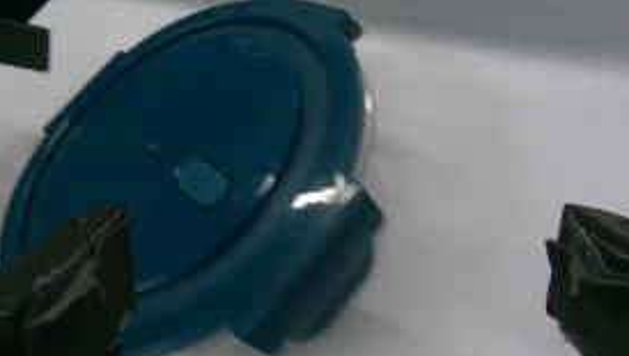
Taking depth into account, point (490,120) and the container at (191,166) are 125 mm apart.
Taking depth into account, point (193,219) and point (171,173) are 24 mm apart.
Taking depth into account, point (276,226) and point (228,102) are 56 mm apart.
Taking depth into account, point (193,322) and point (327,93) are 79 mm apart.
